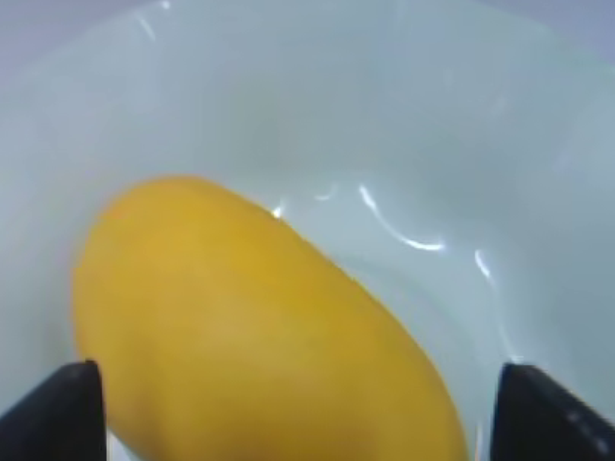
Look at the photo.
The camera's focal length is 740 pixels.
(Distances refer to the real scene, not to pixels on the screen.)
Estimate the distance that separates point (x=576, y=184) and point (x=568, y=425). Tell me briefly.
That's roughly 0.147 metres.
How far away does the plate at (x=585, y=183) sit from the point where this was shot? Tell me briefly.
Around 0.229 metres.
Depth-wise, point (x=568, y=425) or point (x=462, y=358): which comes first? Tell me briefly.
It's point (x=568, y=425).
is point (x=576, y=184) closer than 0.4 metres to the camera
yes
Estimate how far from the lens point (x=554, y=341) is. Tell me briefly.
Approximately 0.220 metres.
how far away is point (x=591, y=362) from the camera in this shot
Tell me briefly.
Around 0.218 metres.
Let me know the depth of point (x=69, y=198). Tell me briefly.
0.209 metres from the camera.
